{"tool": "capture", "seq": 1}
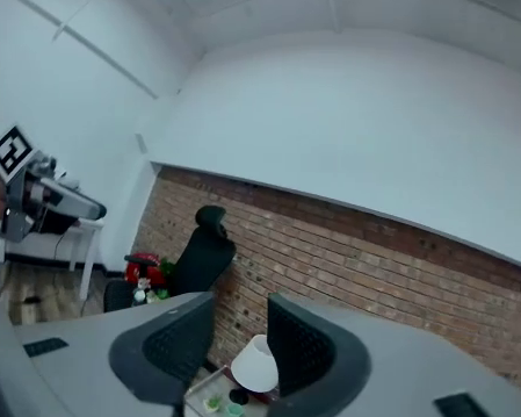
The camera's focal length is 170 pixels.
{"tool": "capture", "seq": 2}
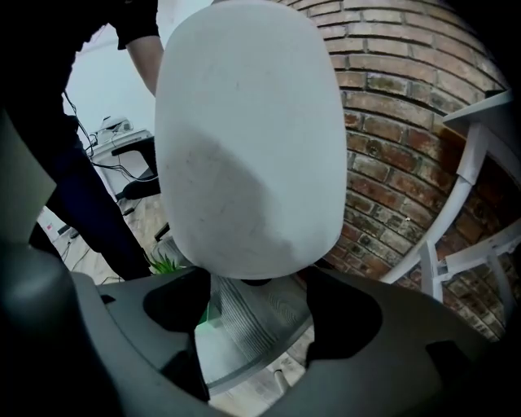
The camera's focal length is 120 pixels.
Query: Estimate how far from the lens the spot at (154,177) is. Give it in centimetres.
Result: 45.5 centimetres.
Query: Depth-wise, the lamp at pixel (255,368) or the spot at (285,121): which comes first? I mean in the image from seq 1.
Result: The lamp at pixel (255,368).
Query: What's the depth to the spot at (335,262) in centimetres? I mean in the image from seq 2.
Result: 49.0 centimetres.
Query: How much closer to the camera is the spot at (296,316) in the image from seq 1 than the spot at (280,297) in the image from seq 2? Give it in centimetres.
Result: 14.8 centimetres.
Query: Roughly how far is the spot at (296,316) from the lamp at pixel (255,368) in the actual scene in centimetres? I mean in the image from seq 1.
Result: 75.9 centimetres.
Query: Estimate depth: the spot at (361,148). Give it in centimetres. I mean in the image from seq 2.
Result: 27.2 centimetres.
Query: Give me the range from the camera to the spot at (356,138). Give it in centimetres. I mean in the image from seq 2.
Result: 26.8 centimetres.
